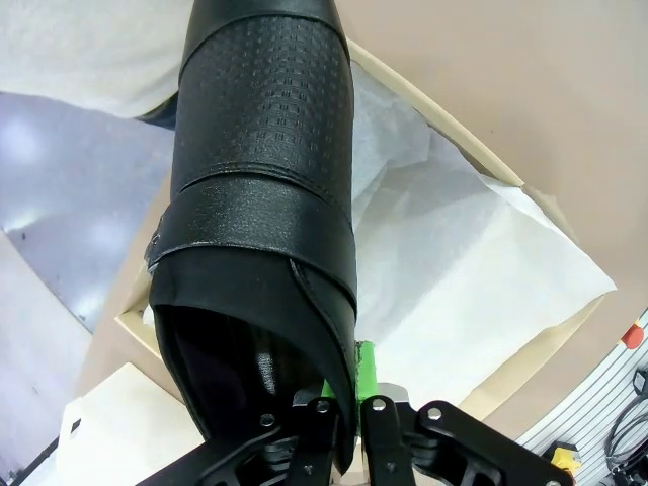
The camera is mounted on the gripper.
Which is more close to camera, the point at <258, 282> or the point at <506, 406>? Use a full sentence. Weighing the point at <258, 282> against the point at <506, 406> for camera distance, the nearer is the point at <258, 282>.
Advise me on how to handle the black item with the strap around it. Grip it gently by the edge of its opening so that its smooth surface isn't scratched or creased.
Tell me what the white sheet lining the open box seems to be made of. It seems to be made of thin paper, like tissue or wrapping paper.
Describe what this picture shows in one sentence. A black gripper with a bit of green at its fingers is at the open end of what looks like a tall black boot, above an open box lined with white paper.
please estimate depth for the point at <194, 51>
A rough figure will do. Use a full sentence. The picture puts the point at <194, 51> at a depth of 5 inches.
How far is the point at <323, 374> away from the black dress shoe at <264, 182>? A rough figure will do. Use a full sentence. Measured point to point, the point at <323, 374> and the black dress shoe at <264, 182> are 2 inches apart.
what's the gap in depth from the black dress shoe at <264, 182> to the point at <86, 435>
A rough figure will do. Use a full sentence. Compared with the black dress shoe at <264, 182>, the point at <86, 435> is farther from the lens by 11 inches.
